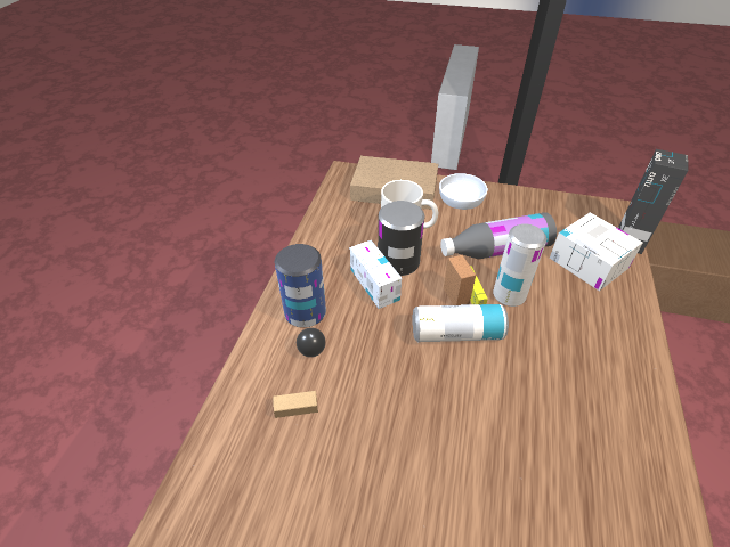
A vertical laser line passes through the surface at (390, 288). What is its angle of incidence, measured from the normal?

around 89°

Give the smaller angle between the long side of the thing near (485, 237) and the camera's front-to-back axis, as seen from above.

around 76°

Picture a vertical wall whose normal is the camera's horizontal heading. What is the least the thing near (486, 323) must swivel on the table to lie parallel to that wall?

around 2°

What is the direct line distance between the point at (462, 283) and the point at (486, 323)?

around 7 centimetres

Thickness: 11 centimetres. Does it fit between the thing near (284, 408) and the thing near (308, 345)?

no

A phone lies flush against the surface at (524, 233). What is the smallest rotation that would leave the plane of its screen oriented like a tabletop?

around 0°

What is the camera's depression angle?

around 46°

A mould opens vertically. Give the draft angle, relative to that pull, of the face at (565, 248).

around 0°

